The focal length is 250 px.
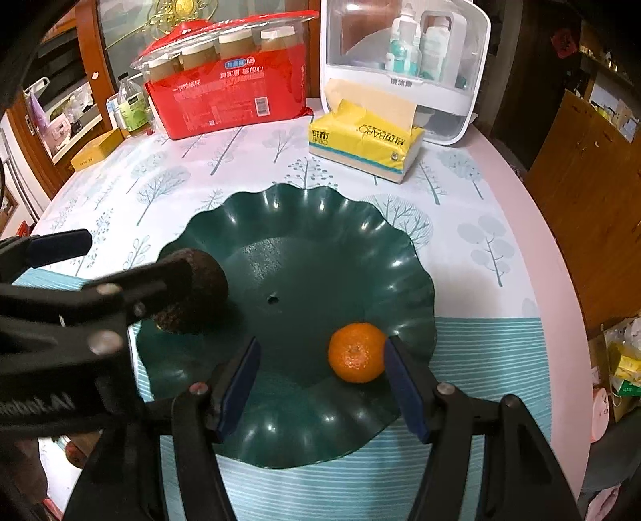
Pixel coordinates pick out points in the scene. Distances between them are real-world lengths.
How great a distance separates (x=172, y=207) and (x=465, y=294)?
1.135 feet

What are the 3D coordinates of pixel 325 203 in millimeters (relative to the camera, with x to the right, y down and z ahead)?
(4, -69, 226)

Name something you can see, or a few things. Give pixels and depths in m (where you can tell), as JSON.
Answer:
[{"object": "dark green scalloped bowl", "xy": [320, 216], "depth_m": 0.226}, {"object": "small tangerine", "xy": [355, 352], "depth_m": 0.140}, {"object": "dark avocado", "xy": [200, 308], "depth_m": 0.152}, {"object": "white storage box", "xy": [401, 60]}, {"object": "yellow tissue pack", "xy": [360, 140], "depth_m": 0.254}]

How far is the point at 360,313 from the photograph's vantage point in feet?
0.603

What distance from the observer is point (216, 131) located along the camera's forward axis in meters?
0.372

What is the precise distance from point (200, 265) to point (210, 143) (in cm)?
31.2

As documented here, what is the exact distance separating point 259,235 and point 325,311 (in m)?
0.098

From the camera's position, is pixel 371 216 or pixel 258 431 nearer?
pixel 258 431

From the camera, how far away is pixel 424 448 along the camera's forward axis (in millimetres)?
134

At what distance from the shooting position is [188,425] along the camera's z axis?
55 millimetres

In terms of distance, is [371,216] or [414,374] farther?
[371,216]

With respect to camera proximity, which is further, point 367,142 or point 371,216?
point 367,142

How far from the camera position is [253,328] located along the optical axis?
0.587 feet

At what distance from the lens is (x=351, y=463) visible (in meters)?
0.132

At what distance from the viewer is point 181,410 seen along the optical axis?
0.198 feet

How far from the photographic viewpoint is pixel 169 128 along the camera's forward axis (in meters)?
0.340

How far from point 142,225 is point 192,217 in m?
0.113

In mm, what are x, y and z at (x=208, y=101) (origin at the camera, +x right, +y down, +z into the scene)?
(-193, -299, 307)
